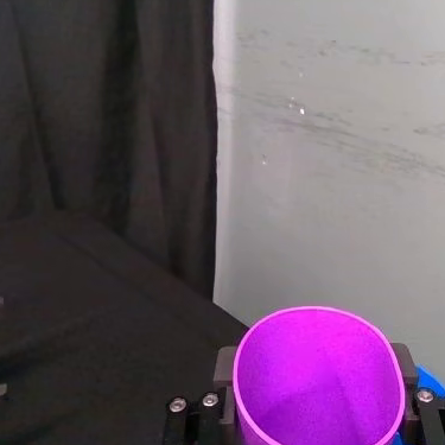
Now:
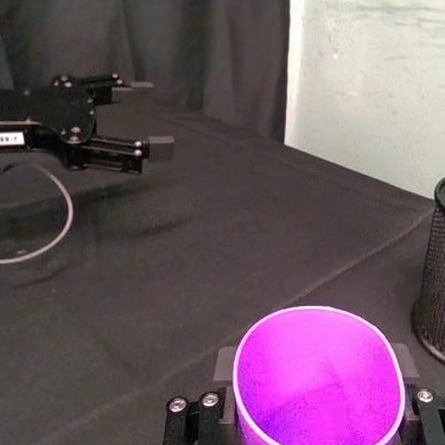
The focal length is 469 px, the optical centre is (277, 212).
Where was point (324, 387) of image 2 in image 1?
moved
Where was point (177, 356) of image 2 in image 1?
out of view
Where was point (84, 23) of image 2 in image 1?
out of view
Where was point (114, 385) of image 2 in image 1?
out of view
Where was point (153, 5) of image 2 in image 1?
[69, 118]
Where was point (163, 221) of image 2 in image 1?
[21, 430]
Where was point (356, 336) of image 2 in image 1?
moved
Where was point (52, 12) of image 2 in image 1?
out of view
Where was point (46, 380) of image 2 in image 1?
out of view
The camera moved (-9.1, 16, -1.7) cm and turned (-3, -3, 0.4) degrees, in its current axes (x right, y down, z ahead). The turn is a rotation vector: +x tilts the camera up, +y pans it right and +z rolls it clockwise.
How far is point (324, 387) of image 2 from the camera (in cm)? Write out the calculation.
Match in image 1: it moved, so can't triangulate
Estimated depth ≈ 16.9 cm
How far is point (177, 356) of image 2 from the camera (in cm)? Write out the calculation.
Match in image 1: out of view, so can't triangulate
Estimated depth ≈ 28.1 cm
